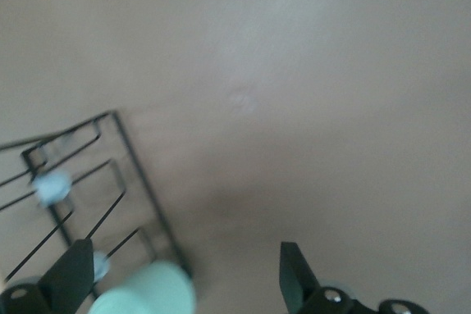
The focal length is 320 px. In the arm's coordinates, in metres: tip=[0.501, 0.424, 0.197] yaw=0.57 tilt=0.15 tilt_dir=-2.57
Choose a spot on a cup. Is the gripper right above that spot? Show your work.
Cup: at (146, 300)
Where the gripper would land: (226, 165)
Error right in the picture ≈ -0.062 m
Error up in the picture ≈ -0.103 m
Picture right, in the arm's axes = (cos(yaw), sin(yaw)) = (cos(0.57), sin(0.57)) = (0.842, 0.540)
Picture up, in the arm's axes = (-sin(yaw), cos(yaw)) = (-0.540, 0.842)
Move = error right × picture right + error up × picture up = -0.062 × (0.842, 0.540) + (-0.103) × (-0.540, 0.842) = (0.003, -0.120) m
Goal = tip + move = (0.501, 0.424) + (0.003, -0.120) = (0.504, 0.304) m
Length of the move = √(0.003² + (-0.120)²) = 0.120 m
Lined up (within 0.02 m)? 0.120 ≥ 0.02, so no
